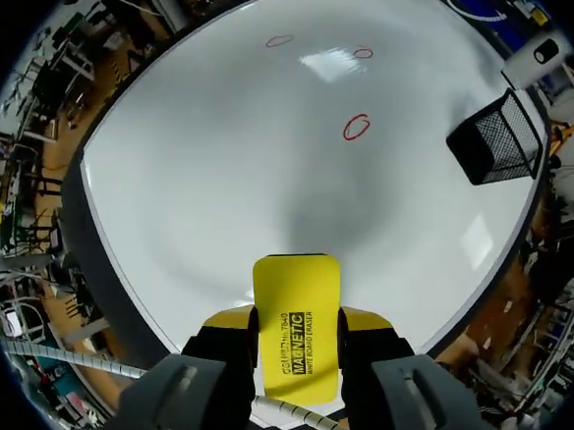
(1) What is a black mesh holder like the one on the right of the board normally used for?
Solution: holding pens or markers
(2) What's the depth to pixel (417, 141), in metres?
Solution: 0.185 m
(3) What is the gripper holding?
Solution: a yellow whiteboard eraser
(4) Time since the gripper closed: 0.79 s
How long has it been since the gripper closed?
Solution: 0.79 s
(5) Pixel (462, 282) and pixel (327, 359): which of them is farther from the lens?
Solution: pixel (462, 282)
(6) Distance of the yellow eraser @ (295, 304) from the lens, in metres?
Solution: 0.096 m
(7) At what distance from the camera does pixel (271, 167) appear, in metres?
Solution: 0.198 m
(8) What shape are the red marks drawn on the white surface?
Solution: small ovals or loops
